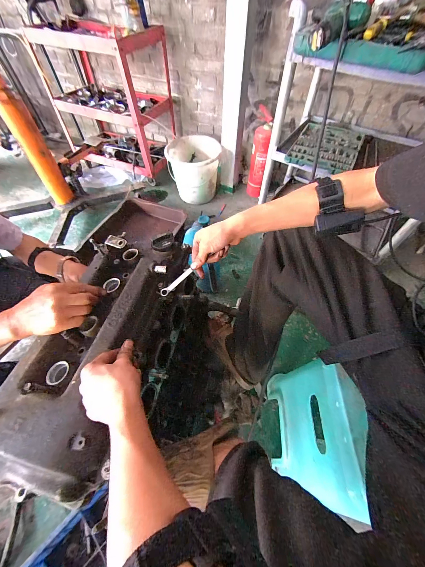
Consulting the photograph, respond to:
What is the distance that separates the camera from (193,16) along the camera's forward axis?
49.37 inches

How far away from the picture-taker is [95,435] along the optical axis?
30.8 centimetres

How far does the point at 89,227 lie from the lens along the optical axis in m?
1.434

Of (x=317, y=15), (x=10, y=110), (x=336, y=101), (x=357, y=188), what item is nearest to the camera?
(x=357, y=188)

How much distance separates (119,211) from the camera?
1348mm

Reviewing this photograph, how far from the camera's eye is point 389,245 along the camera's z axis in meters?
0.423

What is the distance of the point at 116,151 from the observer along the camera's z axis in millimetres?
1622

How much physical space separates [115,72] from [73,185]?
0.913 meters

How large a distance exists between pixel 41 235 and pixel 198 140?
116.5 centimetres

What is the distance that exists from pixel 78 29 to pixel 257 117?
1.123m

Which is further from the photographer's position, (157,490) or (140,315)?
(140,315)

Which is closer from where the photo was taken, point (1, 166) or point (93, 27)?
point (93, 27)

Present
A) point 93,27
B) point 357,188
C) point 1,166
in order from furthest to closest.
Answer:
point 1,166 → point 93,27 → point 357,188

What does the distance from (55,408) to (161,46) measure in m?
1.845

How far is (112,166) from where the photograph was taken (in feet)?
5.595

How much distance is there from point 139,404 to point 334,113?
5.360 ft

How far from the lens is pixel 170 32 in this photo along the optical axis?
1267 millimetres

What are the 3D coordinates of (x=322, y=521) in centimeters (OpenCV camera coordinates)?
(10.8, 23.3, 22.0)

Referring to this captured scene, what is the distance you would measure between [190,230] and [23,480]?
3.515 feet

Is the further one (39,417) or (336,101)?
(336,101)

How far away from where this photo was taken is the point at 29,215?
1.434 meters

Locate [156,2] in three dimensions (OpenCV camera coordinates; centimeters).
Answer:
(-30.9, -154.0, 122.7)

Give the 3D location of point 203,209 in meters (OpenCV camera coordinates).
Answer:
(-0.060, -0.490, 1.477)
